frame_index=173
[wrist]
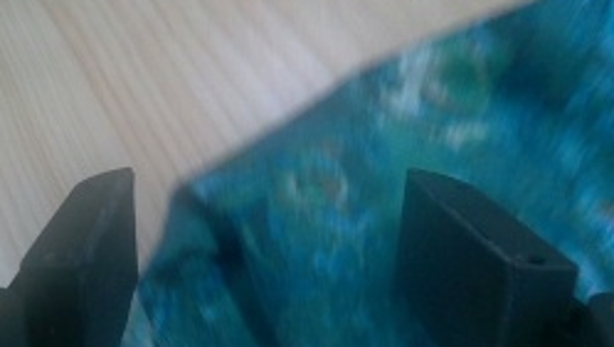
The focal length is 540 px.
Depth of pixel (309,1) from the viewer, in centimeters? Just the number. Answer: 20.4
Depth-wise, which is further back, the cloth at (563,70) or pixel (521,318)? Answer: cloth at (563,70)
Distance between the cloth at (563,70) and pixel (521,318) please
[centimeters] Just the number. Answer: 13.0
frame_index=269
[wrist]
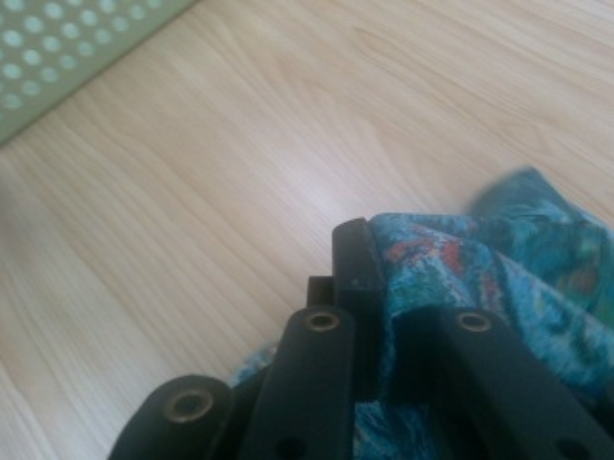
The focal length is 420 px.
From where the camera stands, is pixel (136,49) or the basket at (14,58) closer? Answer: basket at (14,58)
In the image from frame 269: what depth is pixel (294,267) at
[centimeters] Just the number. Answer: 22.8
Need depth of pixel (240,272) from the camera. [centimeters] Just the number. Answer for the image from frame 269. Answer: 23.3
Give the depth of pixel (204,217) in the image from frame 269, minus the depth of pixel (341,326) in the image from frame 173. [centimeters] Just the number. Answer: 10.8
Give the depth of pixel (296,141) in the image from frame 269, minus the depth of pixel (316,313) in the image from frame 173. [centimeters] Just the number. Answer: 11.5
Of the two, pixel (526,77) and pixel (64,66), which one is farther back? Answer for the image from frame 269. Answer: pixel (64,66)
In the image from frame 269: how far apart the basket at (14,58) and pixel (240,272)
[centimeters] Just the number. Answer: 20.3
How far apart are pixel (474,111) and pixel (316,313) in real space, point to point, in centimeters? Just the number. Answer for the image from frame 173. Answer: 8.3
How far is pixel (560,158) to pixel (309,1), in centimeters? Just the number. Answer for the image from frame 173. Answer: 10.1
